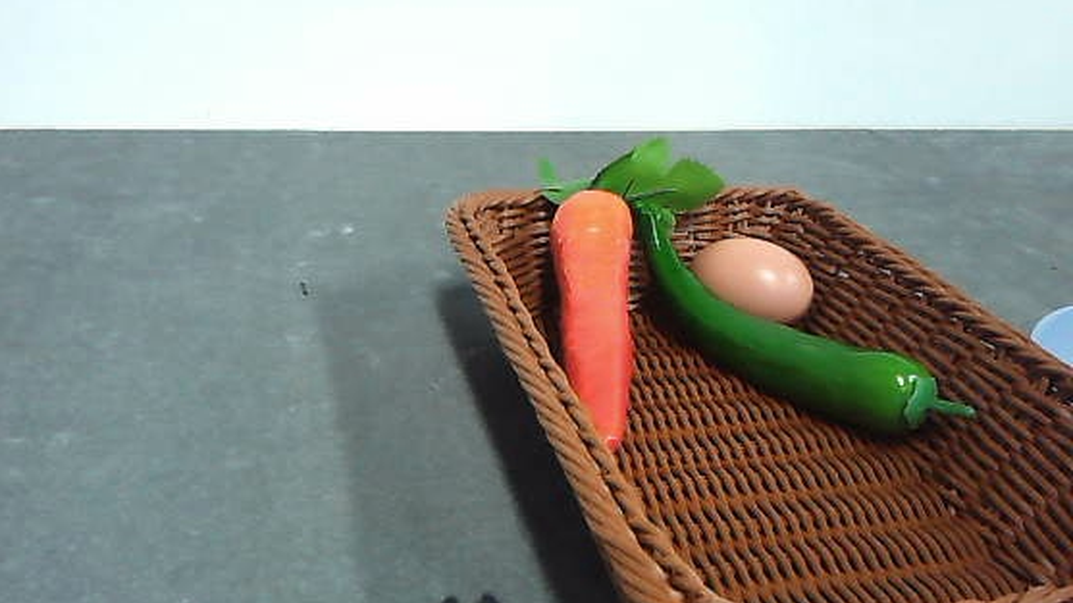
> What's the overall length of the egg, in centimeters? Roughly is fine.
6cm
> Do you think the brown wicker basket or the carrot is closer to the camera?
The brown wicker basket
